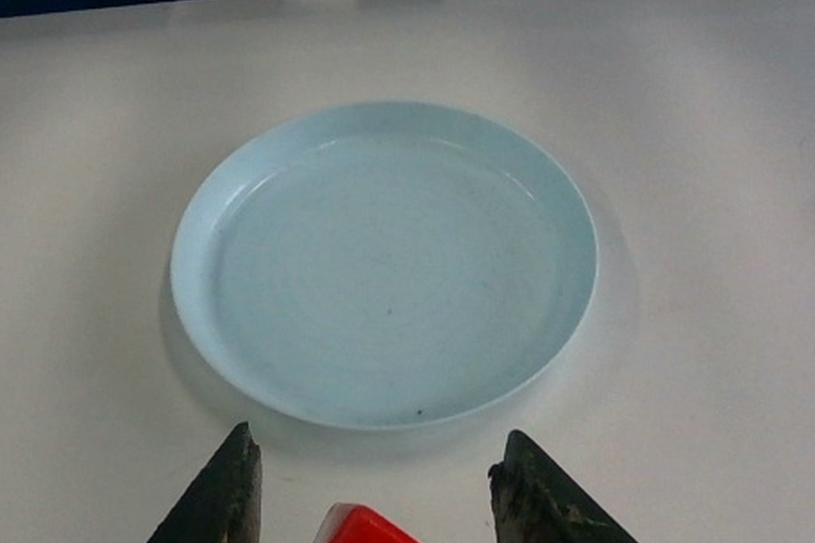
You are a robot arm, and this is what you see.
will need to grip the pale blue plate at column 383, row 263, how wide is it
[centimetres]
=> 18.6
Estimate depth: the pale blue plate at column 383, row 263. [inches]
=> 13.1
